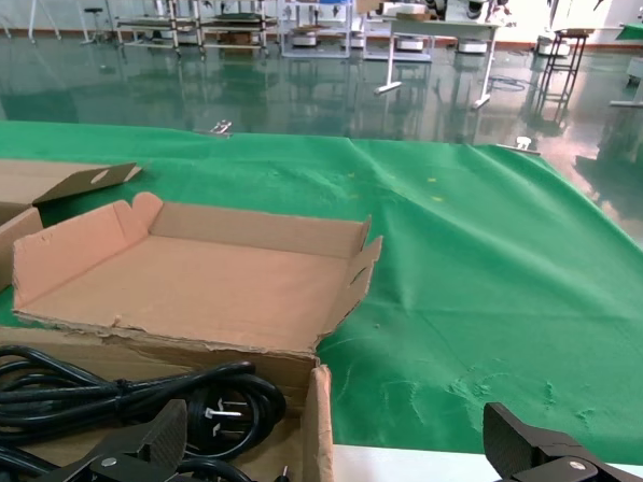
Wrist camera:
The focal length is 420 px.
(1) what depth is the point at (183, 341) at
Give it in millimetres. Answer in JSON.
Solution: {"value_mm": 284}
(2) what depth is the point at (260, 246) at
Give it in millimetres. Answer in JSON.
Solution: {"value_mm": 441}
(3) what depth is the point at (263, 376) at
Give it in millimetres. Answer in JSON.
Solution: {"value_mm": 270}
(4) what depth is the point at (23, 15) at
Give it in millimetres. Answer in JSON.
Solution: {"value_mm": 4868}
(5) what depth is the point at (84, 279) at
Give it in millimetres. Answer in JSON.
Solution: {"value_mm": 362}
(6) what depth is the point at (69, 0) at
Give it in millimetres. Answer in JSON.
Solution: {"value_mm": 4838}
